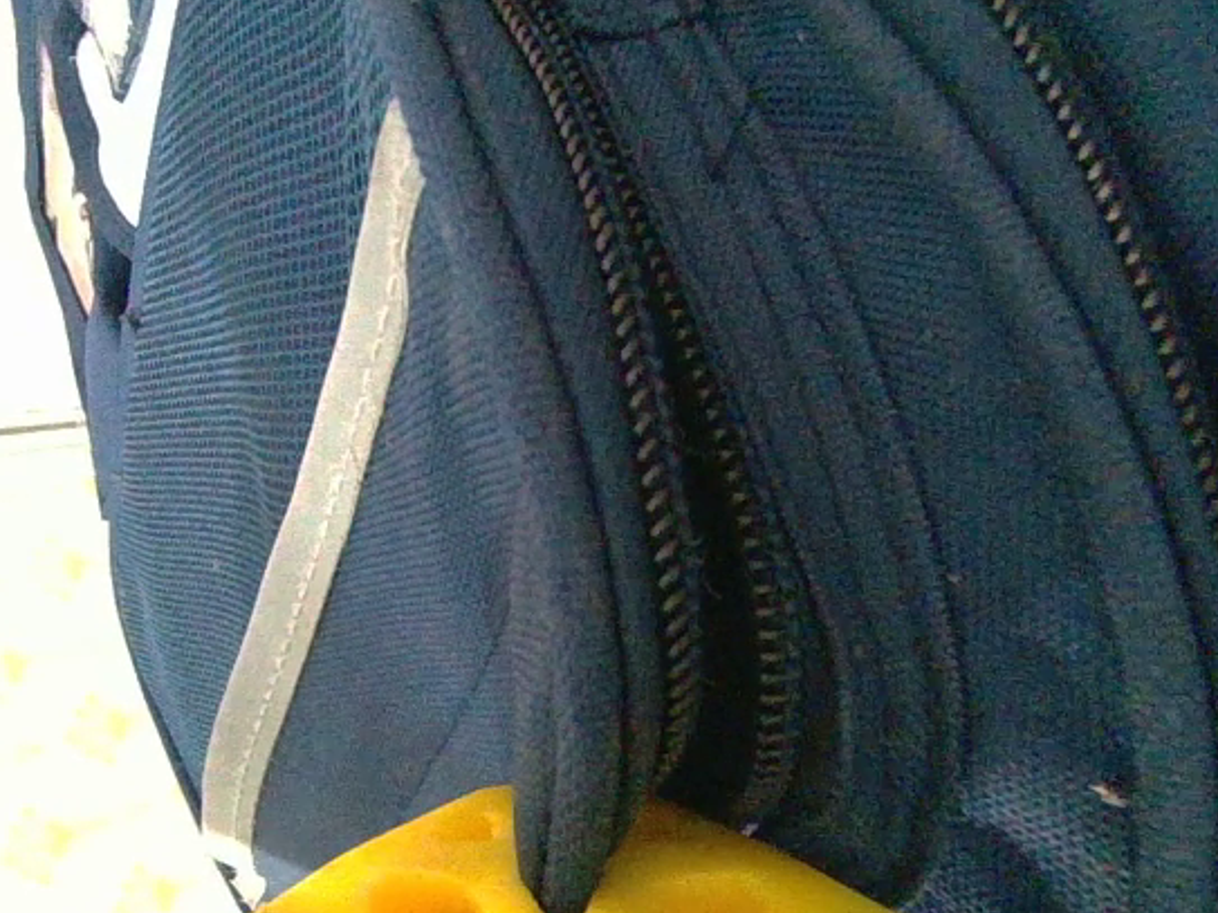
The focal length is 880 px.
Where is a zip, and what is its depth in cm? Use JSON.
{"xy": [716, 561], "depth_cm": 7.3}
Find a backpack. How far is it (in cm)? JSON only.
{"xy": [723, 393], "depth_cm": 7.2}
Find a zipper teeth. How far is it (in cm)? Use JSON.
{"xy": [1106, 191], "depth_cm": 6.1}
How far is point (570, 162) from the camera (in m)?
0.067
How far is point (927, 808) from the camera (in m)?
0.077
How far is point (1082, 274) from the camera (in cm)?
6.3
